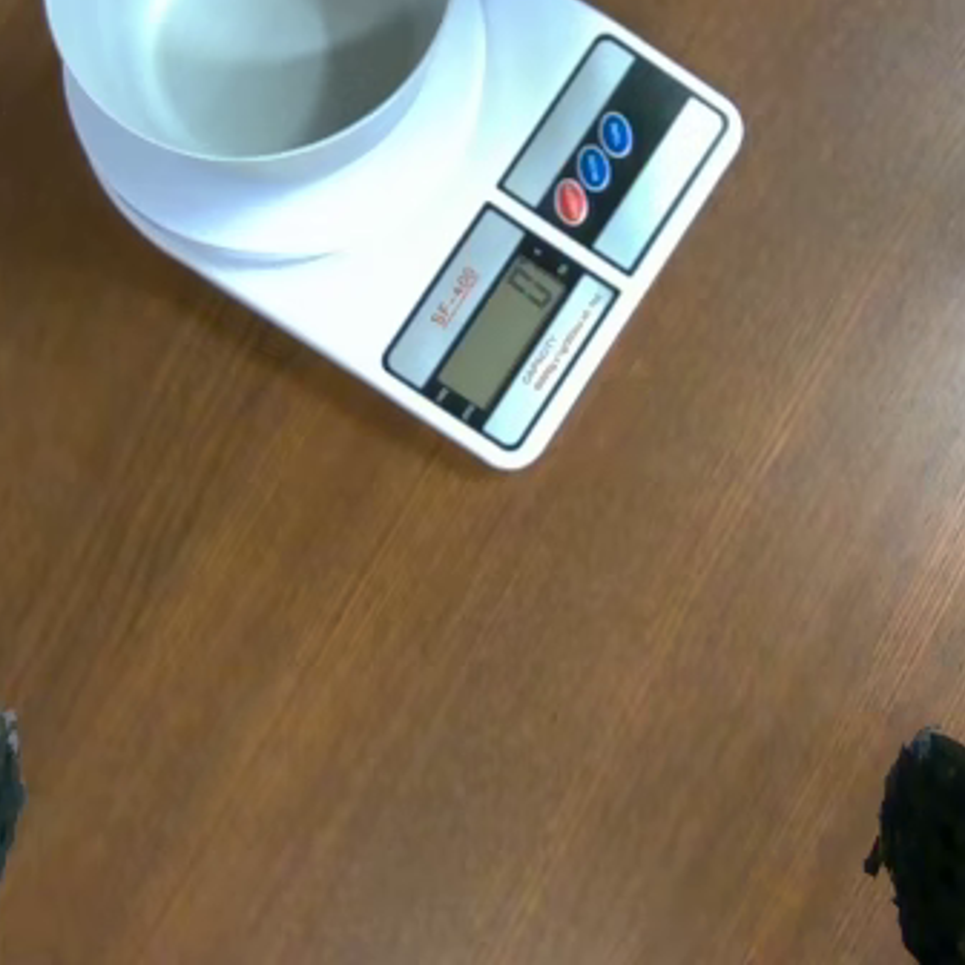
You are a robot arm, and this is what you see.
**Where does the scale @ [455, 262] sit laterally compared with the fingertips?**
left by 4 mm

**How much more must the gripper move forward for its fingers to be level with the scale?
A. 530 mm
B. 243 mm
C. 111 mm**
B.

